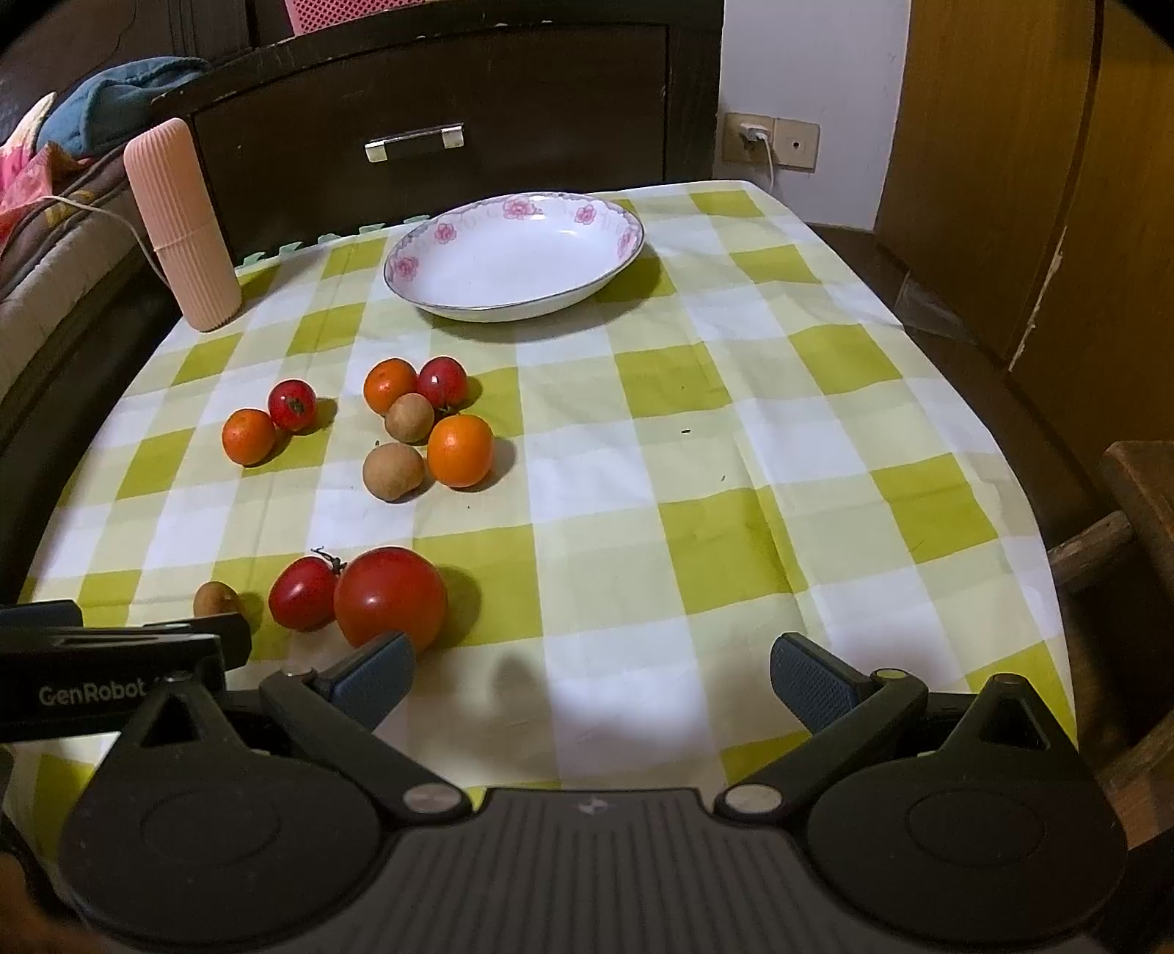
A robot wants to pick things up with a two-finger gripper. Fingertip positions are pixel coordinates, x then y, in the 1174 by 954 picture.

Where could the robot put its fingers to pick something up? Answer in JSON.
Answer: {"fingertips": [[220, 454], [332, 407]]}

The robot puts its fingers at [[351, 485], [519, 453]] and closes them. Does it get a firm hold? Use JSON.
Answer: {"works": true}

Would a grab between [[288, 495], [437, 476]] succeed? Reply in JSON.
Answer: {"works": false, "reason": "finger_hits_object"}

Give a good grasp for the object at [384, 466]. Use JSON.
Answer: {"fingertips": [[360, 483], [511, 459]]}

